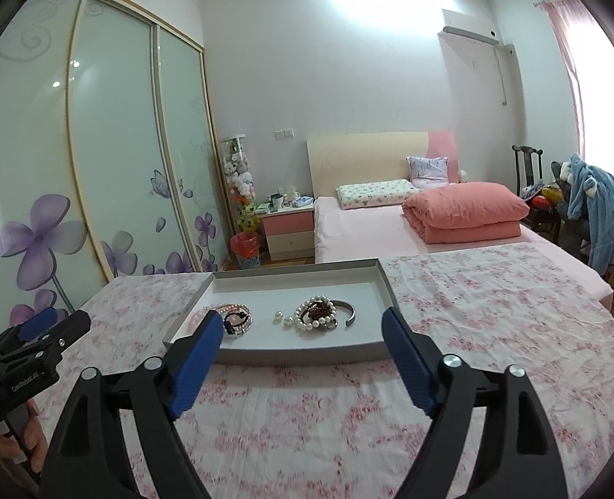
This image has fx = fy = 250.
In this image, the depth of point (475,218) is roughly 105cm.
Given point (118,149) and point (359,177), the farther one from the lens is point (359,177).
The extra depth of point (214,198) over point (345,212) is 32cm.
Between point (339,257) and point (198,184), the one closer to the camera is point (339,257).
